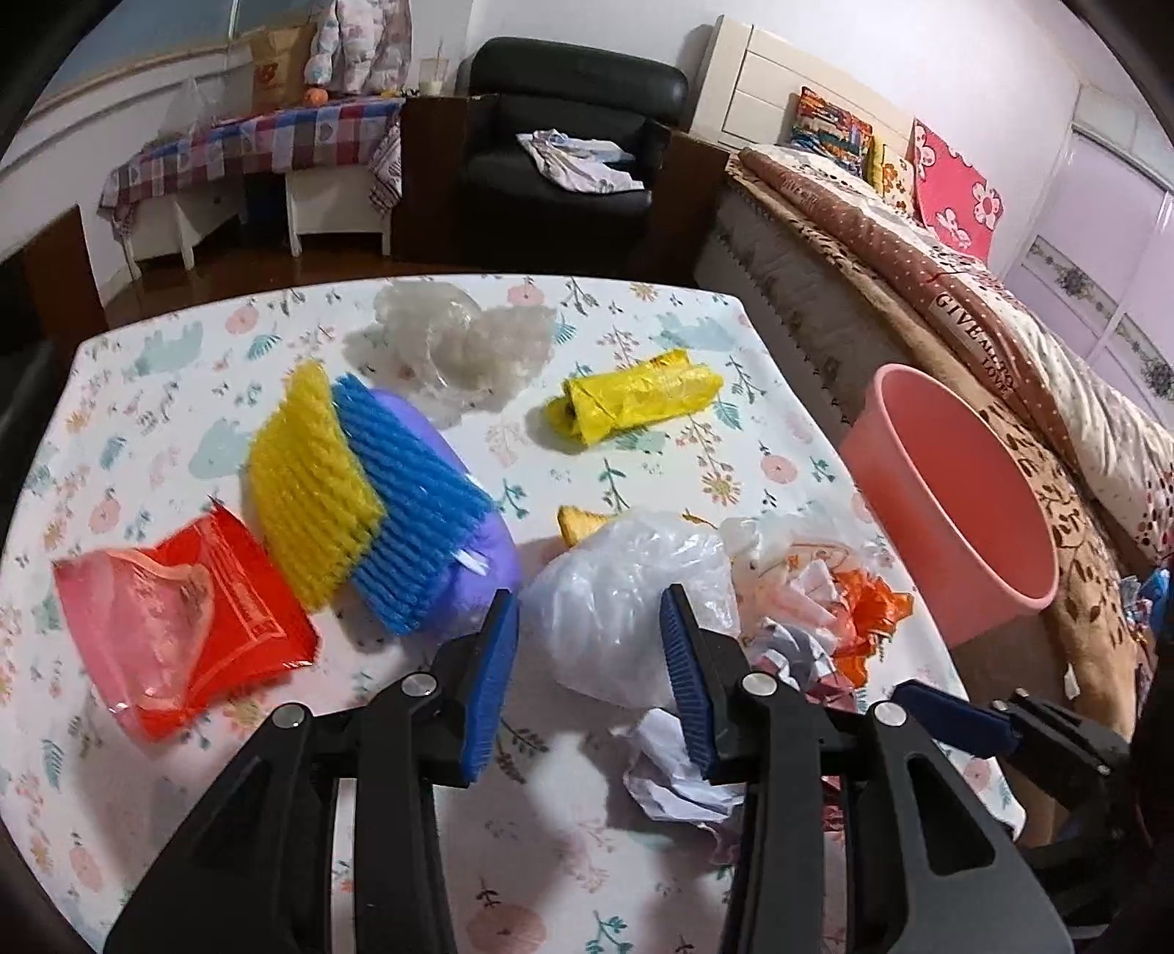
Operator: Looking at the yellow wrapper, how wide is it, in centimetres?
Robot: About 2.9 cm.
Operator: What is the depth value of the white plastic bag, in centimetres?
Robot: That's 11.7 cm.
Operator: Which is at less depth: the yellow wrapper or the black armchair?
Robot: Should be the yellow wrapper.
